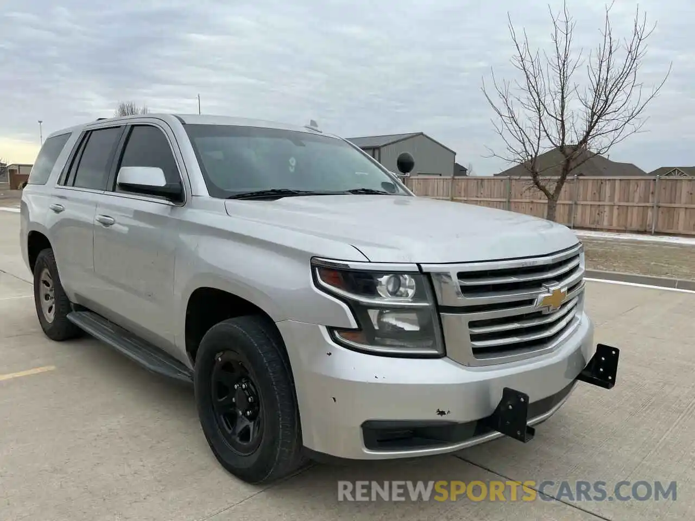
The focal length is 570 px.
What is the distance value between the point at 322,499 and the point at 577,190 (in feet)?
58.4

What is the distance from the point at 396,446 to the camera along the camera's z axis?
2316 millimetres

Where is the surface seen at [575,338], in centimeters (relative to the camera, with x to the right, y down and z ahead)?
(116, 40, 291)

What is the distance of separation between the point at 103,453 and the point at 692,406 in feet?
12.6

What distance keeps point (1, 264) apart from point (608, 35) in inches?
510

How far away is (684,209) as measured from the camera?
16594 mm

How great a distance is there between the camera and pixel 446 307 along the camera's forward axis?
7.52 feet

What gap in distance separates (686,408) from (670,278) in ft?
18.0

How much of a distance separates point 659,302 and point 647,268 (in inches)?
114

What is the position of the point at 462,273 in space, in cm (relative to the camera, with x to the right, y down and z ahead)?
(47, 5, 230)

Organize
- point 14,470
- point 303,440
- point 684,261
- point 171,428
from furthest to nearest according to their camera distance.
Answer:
point 684,261
point 171,428
point 14,470
point 303,440

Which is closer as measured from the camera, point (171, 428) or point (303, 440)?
point (303, 440)

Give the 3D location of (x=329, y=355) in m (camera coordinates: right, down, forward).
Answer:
(-0.07, 0.38, 2.27)

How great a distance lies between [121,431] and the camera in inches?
135

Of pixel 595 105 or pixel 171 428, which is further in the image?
pixel 595 105

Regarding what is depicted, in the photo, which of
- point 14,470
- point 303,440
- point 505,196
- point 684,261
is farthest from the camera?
point 505,196

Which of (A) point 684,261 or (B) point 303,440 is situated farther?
(A) point 684,261

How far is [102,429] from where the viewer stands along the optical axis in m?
3.46

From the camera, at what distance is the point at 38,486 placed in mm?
2818

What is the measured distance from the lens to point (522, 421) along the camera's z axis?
7.49 feet

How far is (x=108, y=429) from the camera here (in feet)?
11.3

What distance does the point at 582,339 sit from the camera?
2.94 m

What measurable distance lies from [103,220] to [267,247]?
1.90 metres
